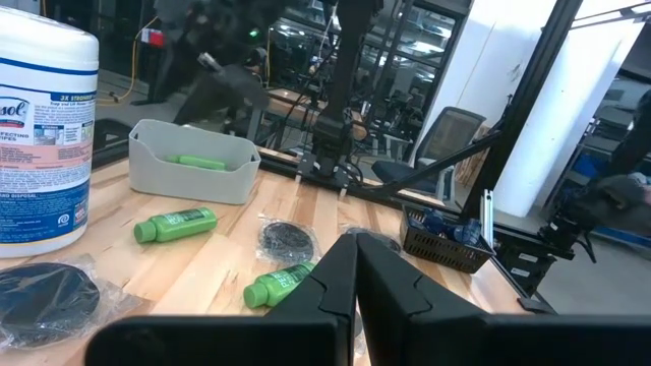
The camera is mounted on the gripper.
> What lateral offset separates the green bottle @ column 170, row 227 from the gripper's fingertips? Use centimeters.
Just about 20.1 cm to the left.
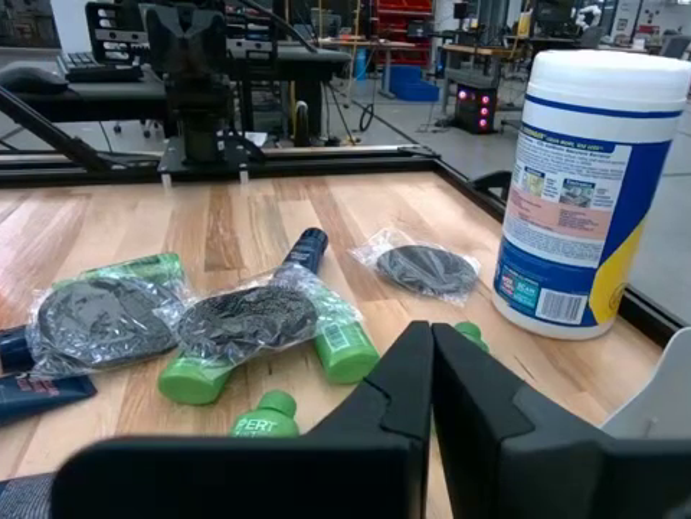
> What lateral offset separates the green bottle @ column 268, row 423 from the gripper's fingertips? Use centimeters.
Just about 7.5 cm to the left.
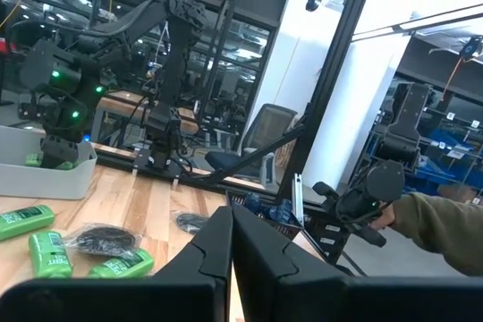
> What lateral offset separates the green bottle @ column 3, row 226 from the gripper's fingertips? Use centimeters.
Just about 27.0 cm to the left.
